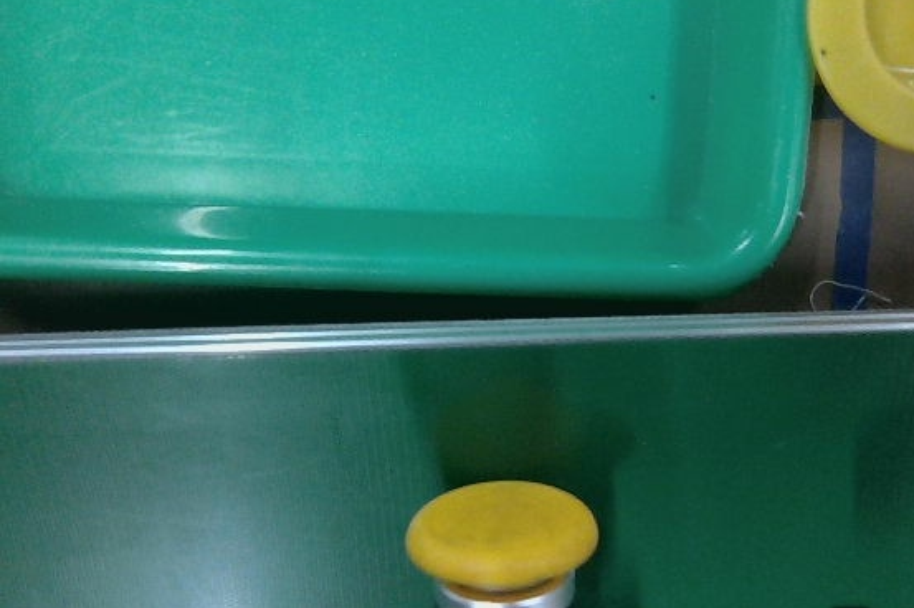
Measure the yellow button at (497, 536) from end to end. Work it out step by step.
Physical size: about 3.8 cm
Edge pixels: (407, 536), (597, 536)
Apparent size = 597 - 407 = 190 px
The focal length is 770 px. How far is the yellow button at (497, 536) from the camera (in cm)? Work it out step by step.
Depth = focal length * physical size / apparent size = 770 * 3.8 / 190 = 15.4 cm
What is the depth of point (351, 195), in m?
0.225
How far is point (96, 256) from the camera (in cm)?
20.4
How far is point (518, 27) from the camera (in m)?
0.216
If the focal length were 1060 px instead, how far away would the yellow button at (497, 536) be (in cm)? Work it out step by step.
Depth = focal length * physical size / apparent size = 1060 * 3.8 / 190 = 21.2 cm
